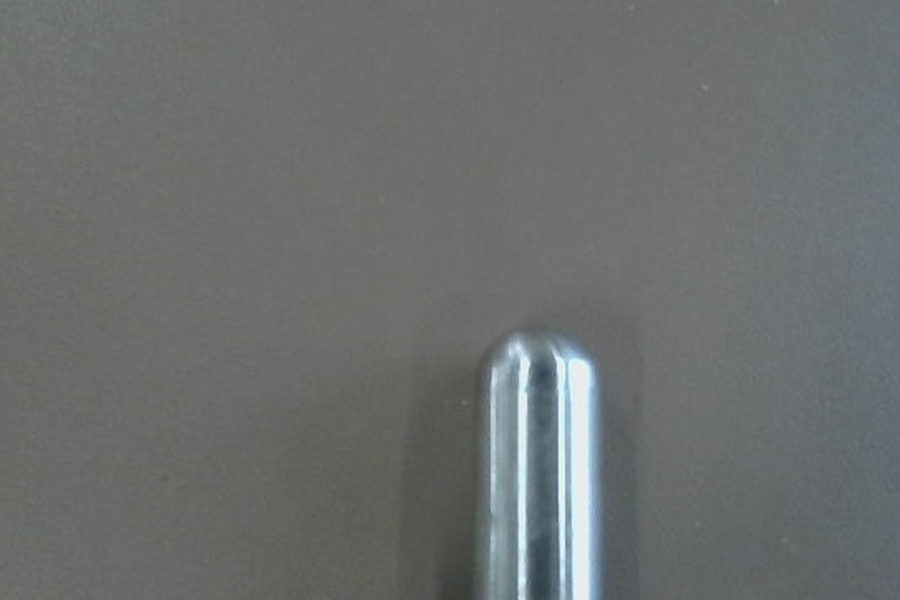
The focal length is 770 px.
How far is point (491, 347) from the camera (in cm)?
15.8
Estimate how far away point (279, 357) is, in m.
0.16
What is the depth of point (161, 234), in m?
0.16
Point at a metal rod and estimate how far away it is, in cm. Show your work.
Location: (539, 473)
Opposite edges: (478, 533), (597, 531)
Apparent size = sqrt((597 - 478)**2 + (533 - 531)**2) = 119 px
Real size ~ 2.3 cm
Distance = focal length * real size / apparent size = 770 * 2.3 / 119 = 14.9 cm
